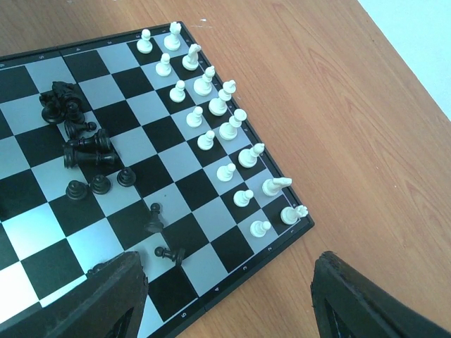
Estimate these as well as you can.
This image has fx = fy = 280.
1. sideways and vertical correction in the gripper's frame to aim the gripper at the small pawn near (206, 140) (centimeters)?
2.3 cm left, then 2.0 cm down
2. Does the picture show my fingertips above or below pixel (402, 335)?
Above
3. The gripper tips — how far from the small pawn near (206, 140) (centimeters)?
18.4 cm
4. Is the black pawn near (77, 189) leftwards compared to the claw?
Yes
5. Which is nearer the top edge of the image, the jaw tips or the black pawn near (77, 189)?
The black pawn near (77, 189)
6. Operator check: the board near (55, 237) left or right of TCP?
Left
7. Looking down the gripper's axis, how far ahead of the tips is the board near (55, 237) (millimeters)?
89 mm
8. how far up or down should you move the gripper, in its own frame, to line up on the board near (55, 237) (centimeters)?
6.5 cm down
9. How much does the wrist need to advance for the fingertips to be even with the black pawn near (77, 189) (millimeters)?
111 mm
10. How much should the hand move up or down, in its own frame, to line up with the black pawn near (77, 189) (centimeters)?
3.5 cm down
